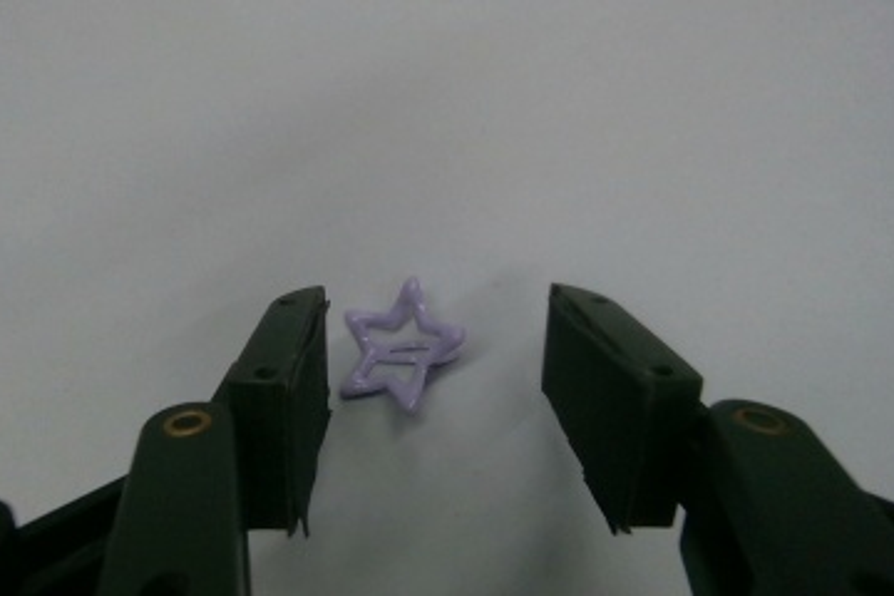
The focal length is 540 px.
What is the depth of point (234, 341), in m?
0.125
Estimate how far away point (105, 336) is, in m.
0.128
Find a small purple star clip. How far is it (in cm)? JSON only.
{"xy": [428, 353], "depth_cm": 12.0}
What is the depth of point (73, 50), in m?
0.165
